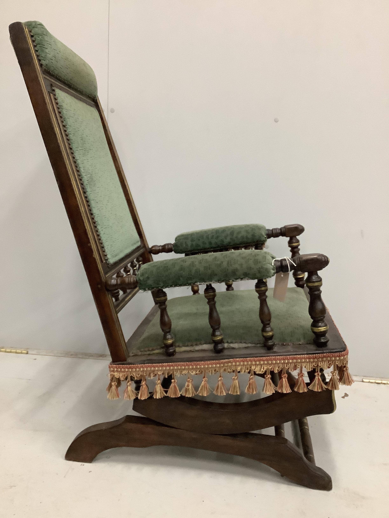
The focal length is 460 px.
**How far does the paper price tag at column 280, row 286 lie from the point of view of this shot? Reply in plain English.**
The z-distance from the camera to the paper price tag at column 280, row 286 is 38.1 inches.

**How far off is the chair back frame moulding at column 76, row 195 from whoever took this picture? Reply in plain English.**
The range from the camera to the chair back frame moulding at column 76, row 195 is 40.0 inches.

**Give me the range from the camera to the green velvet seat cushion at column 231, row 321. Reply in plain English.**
From where the picture was taken, the green velvet seat cushion at column 231, row 321 is about 43.2 inches away.

